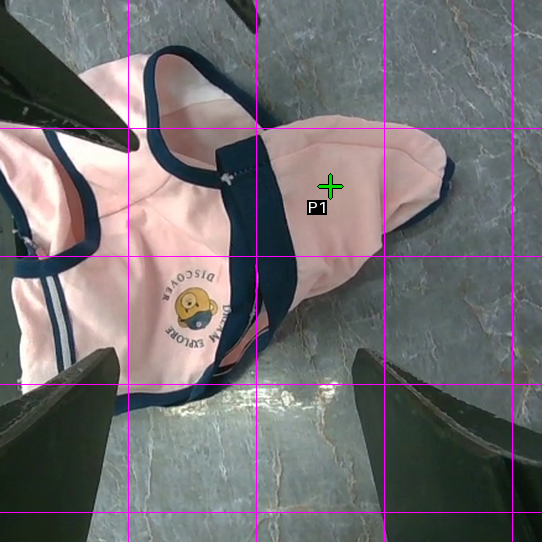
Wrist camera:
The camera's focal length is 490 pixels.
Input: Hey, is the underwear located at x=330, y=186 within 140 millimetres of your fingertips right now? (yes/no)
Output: Yes.
